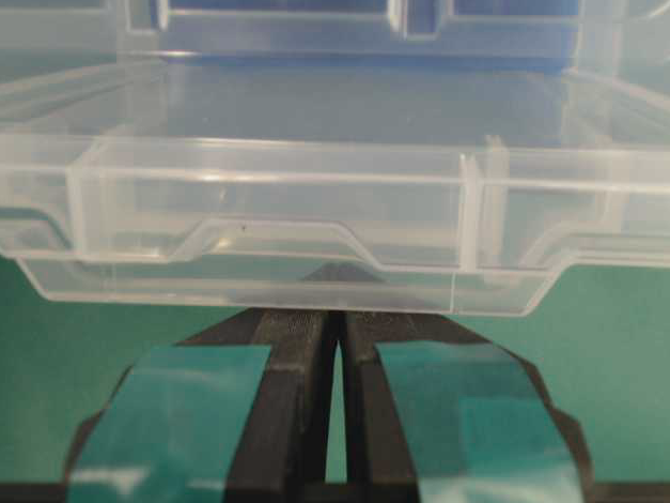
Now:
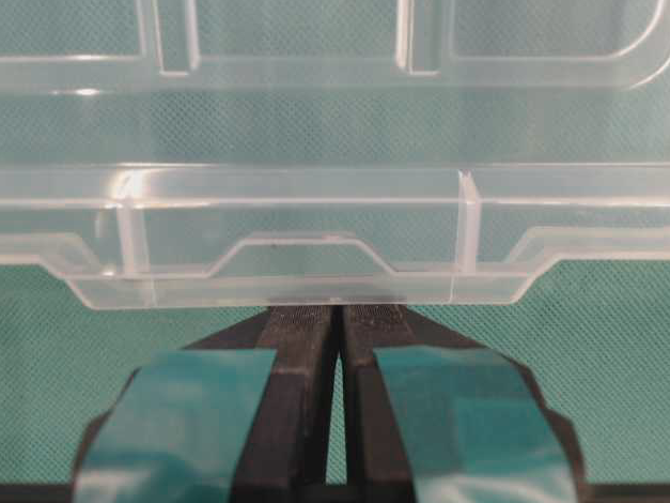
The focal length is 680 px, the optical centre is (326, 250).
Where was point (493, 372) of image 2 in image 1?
on the gripper
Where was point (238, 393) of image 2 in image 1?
moved
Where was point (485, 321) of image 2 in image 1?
out of view
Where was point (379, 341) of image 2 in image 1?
on the gripper
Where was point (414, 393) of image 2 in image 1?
on the gripper
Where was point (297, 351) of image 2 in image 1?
on the gripper
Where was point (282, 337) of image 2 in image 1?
on the gripper
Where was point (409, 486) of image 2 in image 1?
on the gripper
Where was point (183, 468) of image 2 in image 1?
on the gripper
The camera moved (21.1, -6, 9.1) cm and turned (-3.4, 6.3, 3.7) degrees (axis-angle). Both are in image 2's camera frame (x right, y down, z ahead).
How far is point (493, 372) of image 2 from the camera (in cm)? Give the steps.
Match in image 1: it moves with the camera, so can't triangulate
Depth ≈ 8.5 cm
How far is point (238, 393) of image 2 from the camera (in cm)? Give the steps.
Match in image 1: it moved, so can't triangulate
Depth ≈ 8.0 cm
